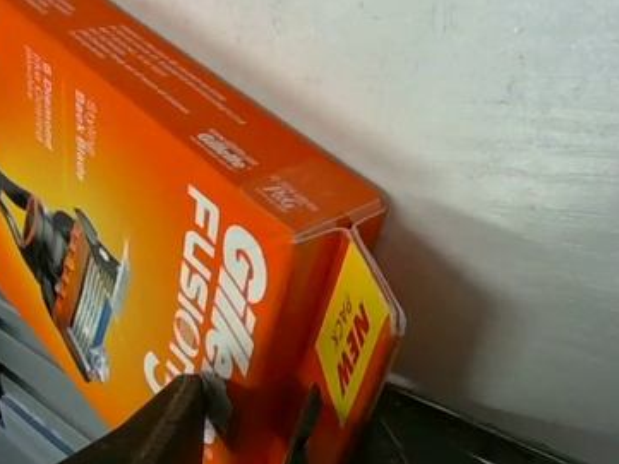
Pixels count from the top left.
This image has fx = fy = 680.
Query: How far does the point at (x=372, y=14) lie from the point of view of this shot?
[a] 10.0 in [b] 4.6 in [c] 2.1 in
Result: b
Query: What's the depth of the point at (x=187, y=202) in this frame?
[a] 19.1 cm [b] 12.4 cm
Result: b
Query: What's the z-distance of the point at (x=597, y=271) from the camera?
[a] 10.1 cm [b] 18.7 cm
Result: a
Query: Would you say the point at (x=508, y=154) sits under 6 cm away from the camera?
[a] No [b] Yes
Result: a
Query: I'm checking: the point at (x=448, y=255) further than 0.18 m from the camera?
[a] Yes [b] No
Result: b
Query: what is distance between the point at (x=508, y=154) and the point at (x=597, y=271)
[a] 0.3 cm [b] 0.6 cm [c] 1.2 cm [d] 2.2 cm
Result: d
